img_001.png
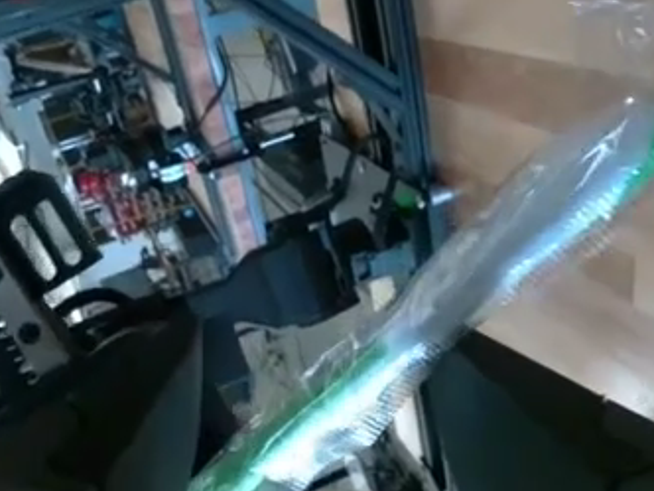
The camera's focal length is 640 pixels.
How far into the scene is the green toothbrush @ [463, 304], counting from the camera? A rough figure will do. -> 4 inches
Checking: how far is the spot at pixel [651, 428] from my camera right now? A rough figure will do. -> 3 inches
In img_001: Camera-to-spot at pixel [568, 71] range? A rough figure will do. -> 15 inches
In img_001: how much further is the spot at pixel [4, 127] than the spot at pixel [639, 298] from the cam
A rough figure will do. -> 145 inches
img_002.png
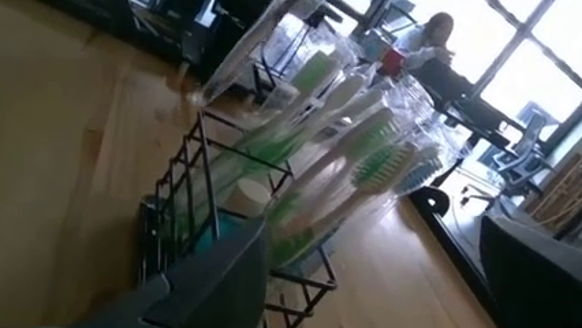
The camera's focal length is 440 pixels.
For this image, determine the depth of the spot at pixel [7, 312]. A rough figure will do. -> 10 inches
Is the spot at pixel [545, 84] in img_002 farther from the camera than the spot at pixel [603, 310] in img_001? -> yep
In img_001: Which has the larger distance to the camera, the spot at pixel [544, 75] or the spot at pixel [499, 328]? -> the spot at pixel [499, 328]
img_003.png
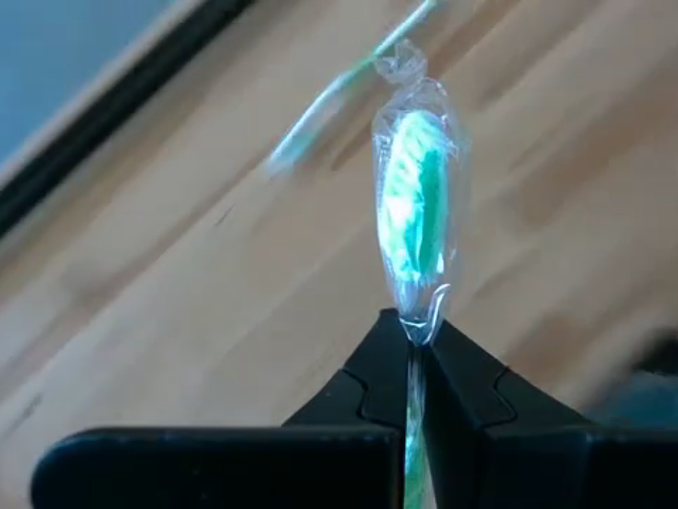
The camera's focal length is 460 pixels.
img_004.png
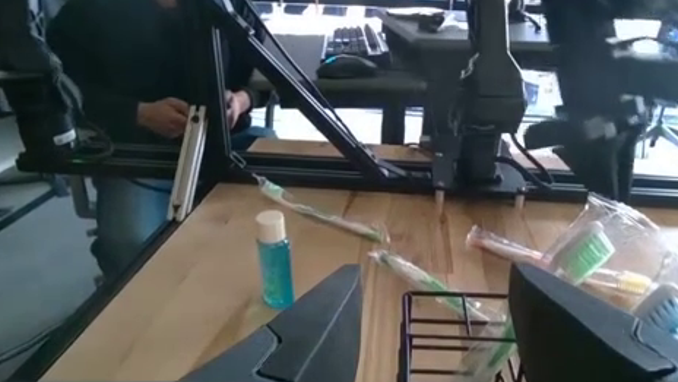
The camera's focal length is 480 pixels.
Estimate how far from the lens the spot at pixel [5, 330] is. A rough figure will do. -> 68 inches
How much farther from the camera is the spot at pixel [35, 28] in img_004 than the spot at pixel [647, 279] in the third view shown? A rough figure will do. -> 13 inches
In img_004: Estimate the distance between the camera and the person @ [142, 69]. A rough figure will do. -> 50 inches
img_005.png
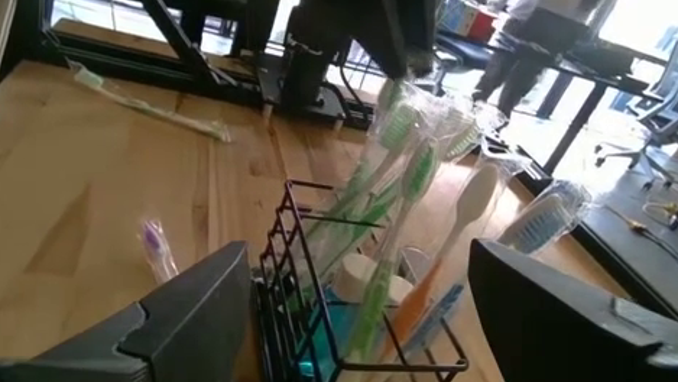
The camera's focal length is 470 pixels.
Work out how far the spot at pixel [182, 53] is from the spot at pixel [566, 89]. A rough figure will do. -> 146 inches
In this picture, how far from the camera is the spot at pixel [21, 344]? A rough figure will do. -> 11 inches
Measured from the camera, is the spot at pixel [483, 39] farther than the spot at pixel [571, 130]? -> nope
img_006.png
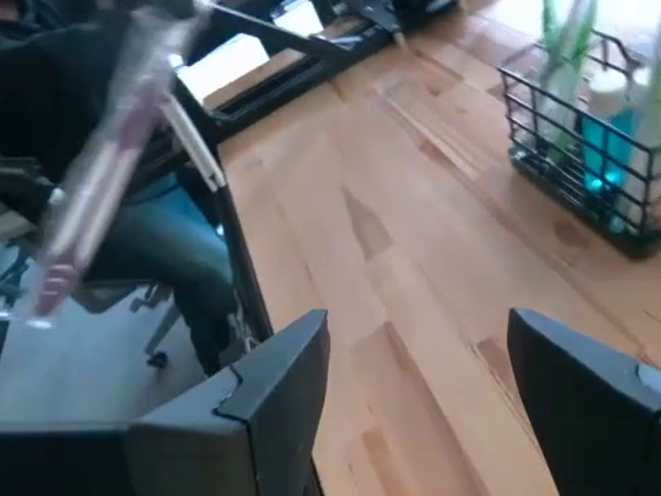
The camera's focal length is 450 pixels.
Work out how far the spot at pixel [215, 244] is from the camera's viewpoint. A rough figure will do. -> 46 inches
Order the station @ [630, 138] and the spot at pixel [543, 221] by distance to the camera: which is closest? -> the station @ [630, 138]
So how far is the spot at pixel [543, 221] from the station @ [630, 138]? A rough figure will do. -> 5 inches
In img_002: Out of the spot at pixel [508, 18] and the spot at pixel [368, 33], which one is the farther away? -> the spot at pixel [508, 18]
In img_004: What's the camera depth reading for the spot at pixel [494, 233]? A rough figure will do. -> 22 inches
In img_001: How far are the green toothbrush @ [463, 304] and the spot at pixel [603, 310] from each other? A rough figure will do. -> 14 inches
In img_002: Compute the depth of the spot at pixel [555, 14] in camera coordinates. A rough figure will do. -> 152 inches
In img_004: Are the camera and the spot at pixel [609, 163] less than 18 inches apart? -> yep
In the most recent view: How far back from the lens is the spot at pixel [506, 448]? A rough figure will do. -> 10 inches
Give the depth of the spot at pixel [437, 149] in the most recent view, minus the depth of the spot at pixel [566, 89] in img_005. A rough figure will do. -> -127 inches
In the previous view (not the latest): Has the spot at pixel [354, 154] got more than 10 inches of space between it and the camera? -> yep
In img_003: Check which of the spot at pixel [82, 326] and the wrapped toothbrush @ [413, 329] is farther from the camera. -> the spot at pixel [82, 326]
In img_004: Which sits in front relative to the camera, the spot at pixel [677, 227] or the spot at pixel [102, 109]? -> the spot at pixel [677, 227]
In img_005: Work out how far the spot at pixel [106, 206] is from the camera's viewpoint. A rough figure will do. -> 15 inches
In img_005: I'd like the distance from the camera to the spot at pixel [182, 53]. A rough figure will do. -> 23 inches
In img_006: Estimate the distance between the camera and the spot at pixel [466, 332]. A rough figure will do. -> 12 inches
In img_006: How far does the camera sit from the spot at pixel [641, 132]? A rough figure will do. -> 10 inches
